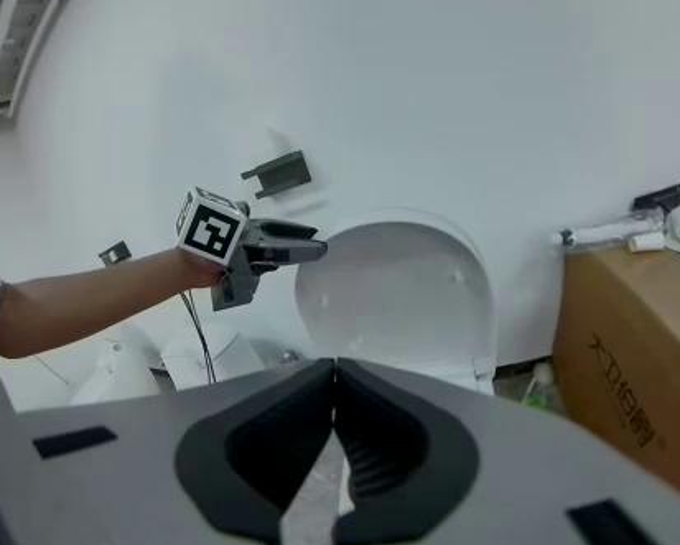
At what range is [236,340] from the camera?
0.89 m

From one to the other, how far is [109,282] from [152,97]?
0.85m

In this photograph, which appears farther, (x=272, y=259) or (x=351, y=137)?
(x=351, y=137)

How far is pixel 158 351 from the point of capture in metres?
1.55

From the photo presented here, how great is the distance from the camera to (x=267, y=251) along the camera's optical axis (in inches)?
12.11

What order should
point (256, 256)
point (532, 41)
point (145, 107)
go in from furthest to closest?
point (145, 107)
point (532, 41)
point (256, 256)

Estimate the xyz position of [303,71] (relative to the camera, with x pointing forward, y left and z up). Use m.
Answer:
(0.539, 0.098, 0.540)

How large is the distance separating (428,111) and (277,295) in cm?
81.3

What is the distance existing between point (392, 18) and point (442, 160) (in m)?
0.40

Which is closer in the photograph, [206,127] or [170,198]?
[206,127]

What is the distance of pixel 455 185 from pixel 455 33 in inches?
15.82

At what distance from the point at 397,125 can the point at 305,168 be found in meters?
0.29

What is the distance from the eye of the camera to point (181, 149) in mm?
727

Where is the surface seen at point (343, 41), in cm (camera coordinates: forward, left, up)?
(48.1, -1.1, 58.9)

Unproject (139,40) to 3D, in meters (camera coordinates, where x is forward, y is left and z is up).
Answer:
(0.519, 0.748, 0.828)

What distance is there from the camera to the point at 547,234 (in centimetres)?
63.2

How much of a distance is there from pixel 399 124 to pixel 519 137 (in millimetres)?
331

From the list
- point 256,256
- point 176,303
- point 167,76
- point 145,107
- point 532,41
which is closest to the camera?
point 256,256

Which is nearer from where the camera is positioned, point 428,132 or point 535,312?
point 428,132

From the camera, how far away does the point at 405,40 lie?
1.484ft

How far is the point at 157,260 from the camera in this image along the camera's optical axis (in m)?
0.28

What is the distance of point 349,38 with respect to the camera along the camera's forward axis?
0.47 m

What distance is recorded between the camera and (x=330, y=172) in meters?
0.68
